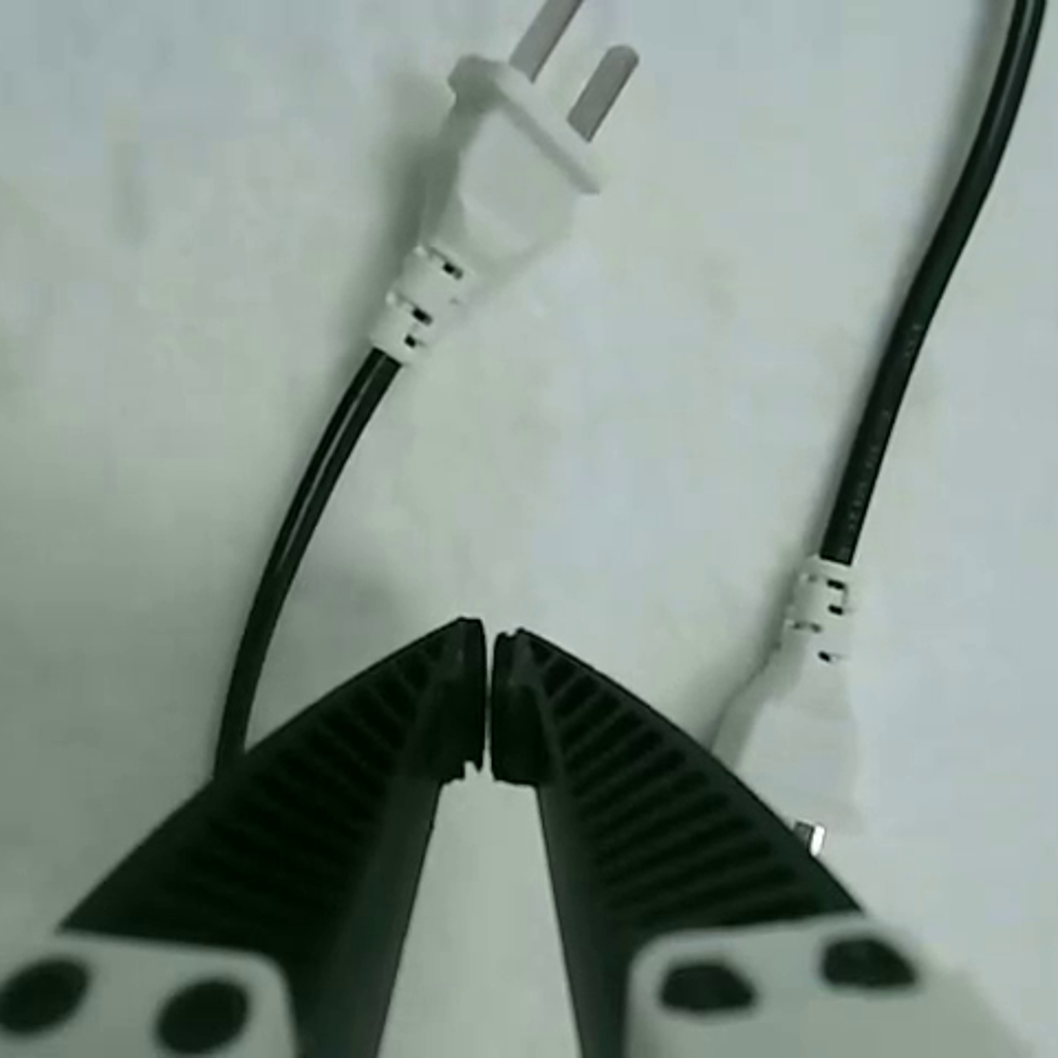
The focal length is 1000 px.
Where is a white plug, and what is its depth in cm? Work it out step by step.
Pixel: (514, 164)
Edge pixels: (433, 163), (572, 207)
Size in pixels = √((572 − 433)² + (207 − 163)²) = 146 px
Real size ≈ 2.0 cm
Distance = focal length × real size ÷ size in pixels = 1000 × 2.0 ÷ 146 = 13.7 cm
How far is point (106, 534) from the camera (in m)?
0.144
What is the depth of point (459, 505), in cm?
15.2
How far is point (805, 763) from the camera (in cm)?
15.1
